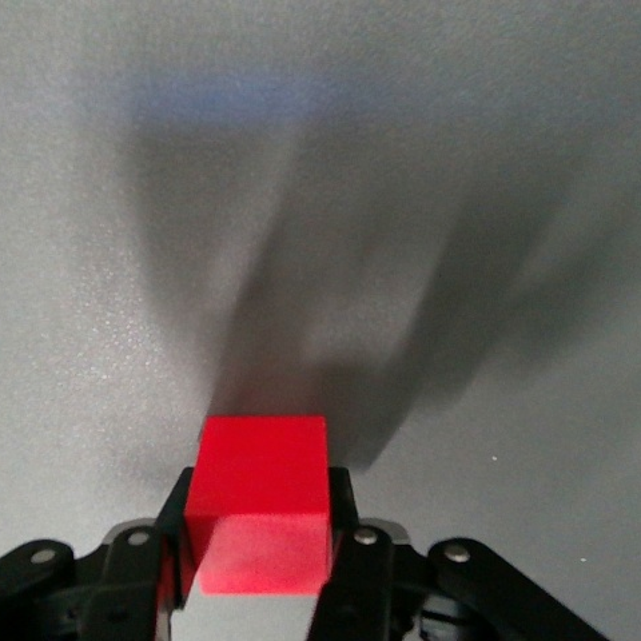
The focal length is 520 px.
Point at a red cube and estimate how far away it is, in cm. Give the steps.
Pixel: (258, 501)
Opposite edges: (257, 415), (257, 594)
Size in pixels = 594 - 415 = 179 px
Physical size: about 4.7 cm
Depth = focal length * physical size / size in pixels = 520 * 4.7 / 179 = 13.7 cm
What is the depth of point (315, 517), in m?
0.123
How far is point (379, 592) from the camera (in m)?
0.091
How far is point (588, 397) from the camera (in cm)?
14.4
